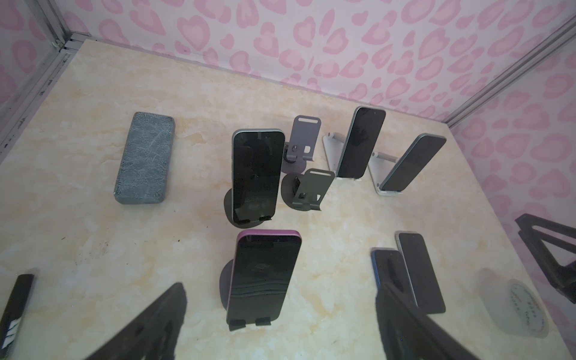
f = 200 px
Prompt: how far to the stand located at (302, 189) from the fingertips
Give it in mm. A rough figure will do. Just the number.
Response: 274

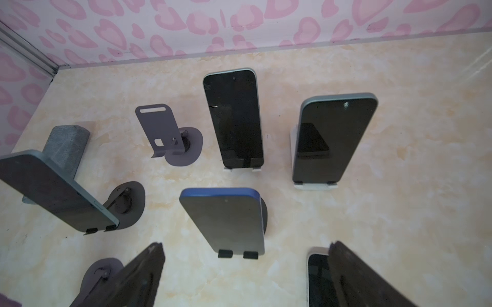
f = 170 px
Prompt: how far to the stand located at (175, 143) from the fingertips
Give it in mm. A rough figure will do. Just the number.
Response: 243

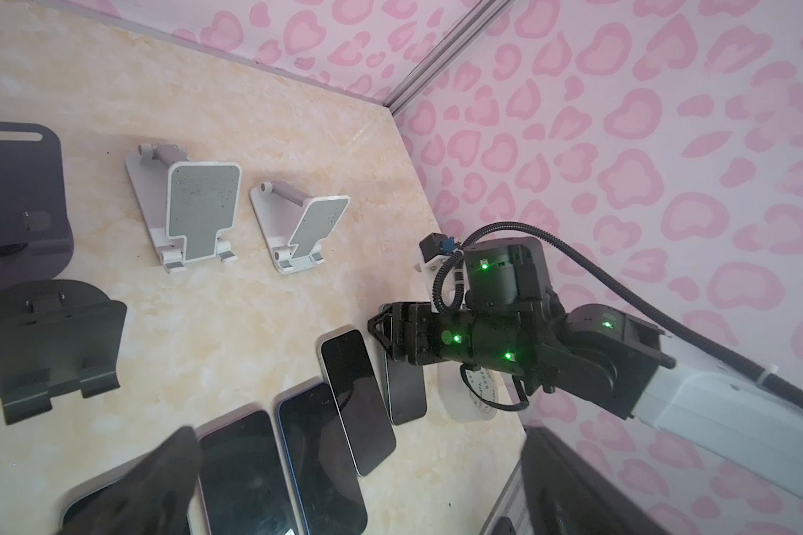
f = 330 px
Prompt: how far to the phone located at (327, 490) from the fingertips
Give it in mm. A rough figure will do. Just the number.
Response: 303

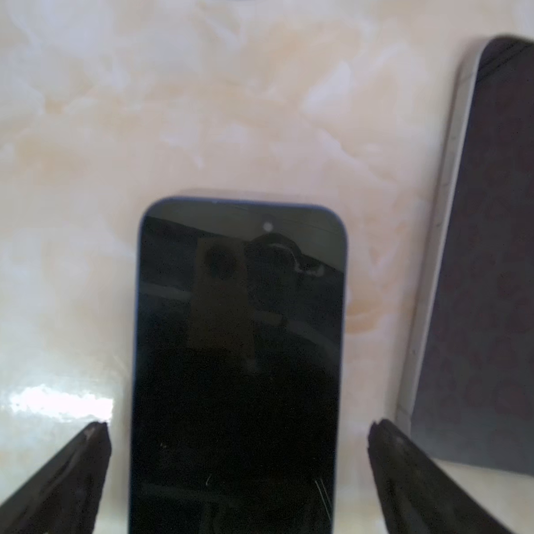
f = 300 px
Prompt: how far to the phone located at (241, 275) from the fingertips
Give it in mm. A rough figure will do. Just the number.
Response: 49

